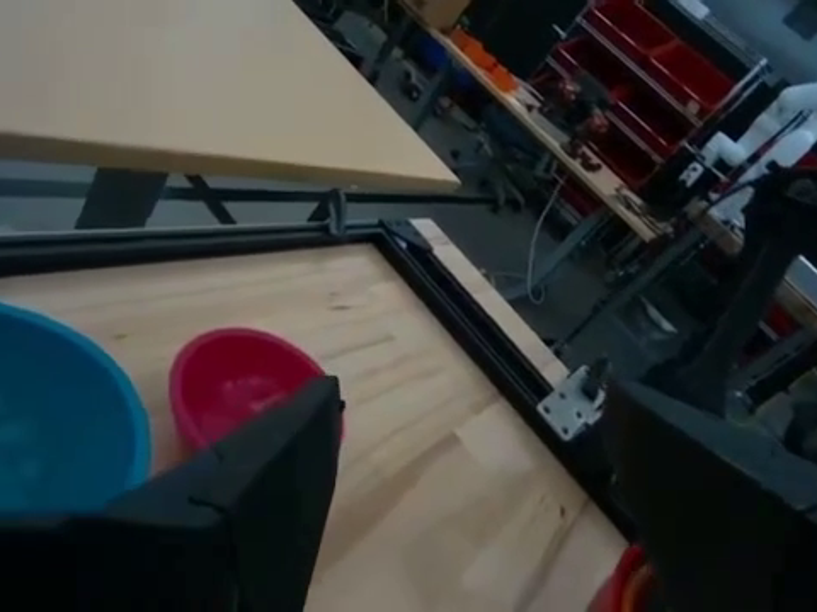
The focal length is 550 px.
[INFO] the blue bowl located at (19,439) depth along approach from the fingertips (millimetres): 141
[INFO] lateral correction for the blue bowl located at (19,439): left
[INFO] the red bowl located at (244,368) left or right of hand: left
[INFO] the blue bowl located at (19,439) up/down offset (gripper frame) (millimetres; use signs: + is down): +101
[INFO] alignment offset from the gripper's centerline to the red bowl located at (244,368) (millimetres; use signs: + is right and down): -143, +111
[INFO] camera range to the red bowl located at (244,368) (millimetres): 380
